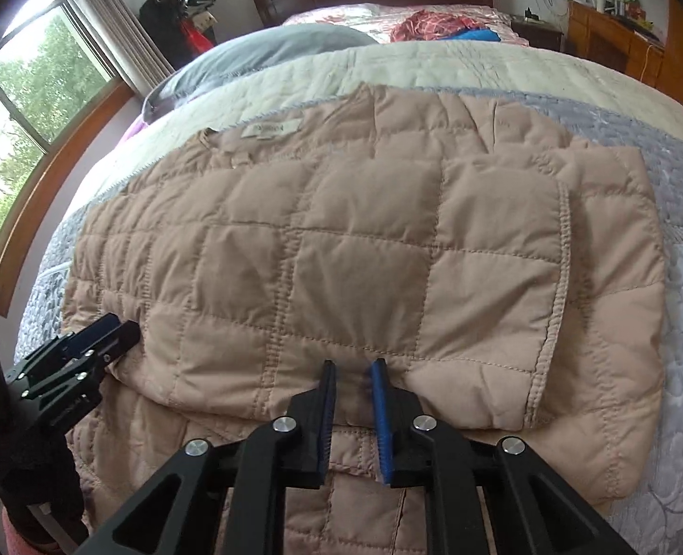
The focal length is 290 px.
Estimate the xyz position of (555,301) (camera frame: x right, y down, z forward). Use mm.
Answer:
(82, 8, 90)

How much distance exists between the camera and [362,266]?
0.119m

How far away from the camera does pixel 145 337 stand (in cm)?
15.5

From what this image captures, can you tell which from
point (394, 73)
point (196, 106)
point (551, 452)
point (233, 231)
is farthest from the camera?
point (196, 106)

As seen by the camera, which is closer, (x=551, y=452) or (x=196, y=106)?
(x=551, y=452)

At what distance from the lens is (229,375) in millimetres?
125

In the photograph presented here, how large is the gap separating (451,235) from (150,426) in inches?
7.99

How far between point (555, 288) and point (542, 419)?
54 millimetres

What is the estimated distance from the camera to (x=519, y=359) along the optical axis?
0.089 meters

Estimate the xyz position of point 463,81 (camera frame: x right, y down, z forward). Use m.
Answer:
(0.122, -0.205, 0.230)

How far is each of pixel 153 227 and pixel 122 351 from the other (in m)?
0.093

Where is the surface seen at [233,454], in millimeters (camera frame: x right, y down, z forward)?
(-32, 51, 69)

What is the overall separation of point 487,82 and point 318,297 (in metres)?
0.280

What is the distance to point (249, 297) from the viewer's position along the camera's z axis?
131 millimetres

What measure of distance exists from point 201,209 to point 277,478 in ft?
0.519

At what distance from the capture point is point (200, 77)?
622 millimetres

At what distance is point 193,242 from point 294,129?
13.4cm

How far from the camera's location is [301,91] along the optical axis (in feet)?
0.964

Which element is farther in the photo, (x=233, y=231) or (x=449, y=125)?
(x=449, y=125)

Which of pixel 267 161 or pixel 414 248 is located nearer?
pixel 414 248

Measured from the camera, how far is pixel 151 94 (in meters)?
0.662

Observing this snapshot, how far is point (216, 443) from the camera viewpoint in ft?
0.401

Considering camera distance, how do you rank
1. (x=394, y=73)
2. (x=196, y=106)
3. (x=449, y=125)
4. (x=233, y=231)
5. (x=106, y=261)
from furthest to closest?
(x=196, y=106) → (x=394, y=73) → (x=106, y=261) → (x=449, y=125) → (x=233, y=231)
